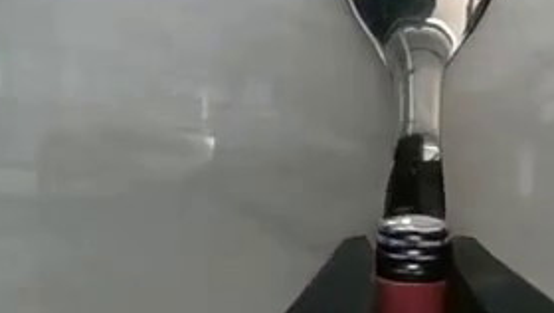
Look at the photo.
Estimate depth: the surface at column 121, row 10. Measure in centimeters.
Maybe 10.1 centimeters.
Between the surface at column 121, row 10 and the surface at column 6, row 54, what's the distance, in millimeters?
About 19 millimeters.
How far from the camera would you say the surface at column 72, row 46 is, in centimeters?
About 10.2 centimeters.
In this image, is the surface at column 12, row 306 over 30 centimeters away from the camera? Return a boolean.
false
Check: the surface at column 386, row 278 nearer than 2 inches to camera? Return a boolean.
false
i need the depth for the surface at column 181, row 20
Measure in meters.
Maybe 0.099 meters.
